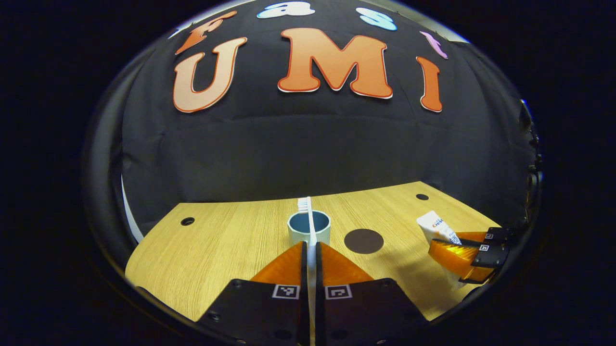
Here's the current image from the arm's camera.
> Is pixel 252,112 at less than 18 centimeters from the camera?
No.
